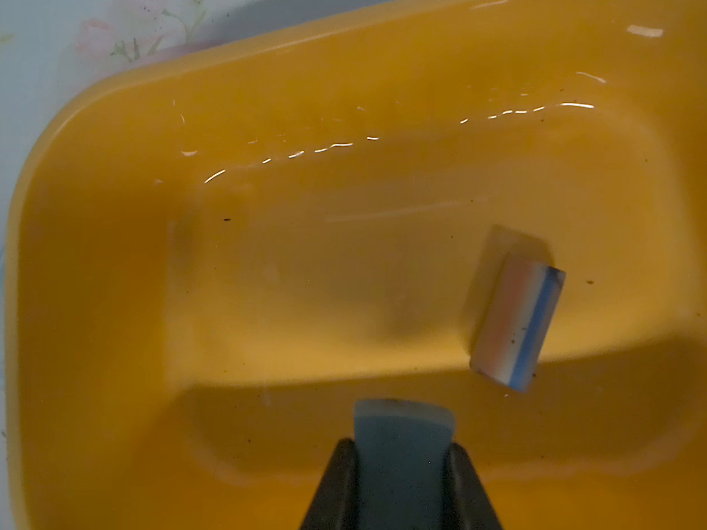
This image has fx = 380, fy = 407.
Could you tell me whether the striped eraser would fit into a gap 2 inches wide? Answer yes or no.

Yes.

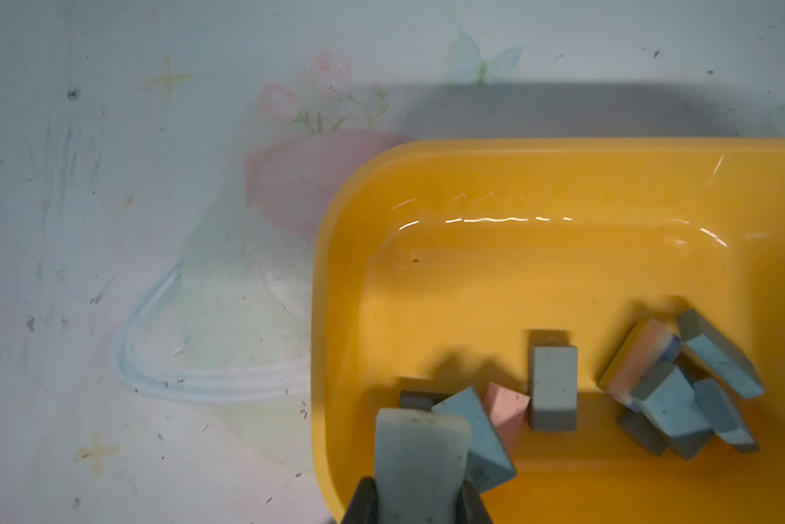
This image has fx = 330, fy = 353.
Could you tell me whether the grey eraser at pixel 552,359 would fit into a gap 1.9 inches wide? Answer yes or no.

Yes.

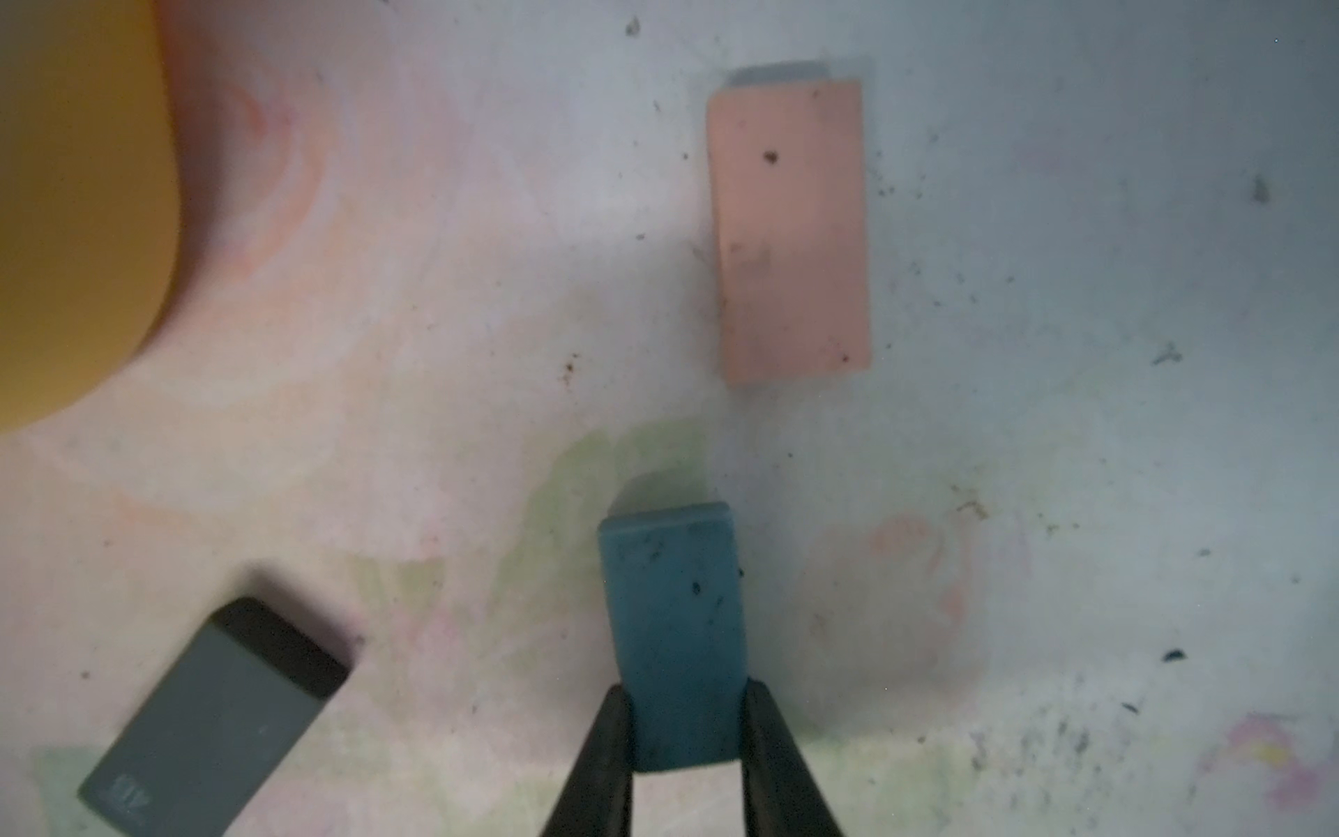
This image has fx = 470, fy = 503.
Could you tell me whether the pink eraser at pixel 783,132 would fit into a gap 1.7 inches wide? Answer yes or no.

Yes.

